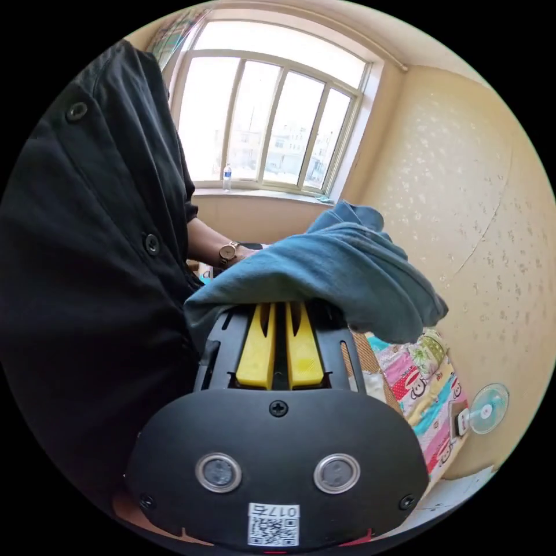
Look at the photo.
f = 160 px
lens-to-surface at [228, 233] distance (centimeters): 173
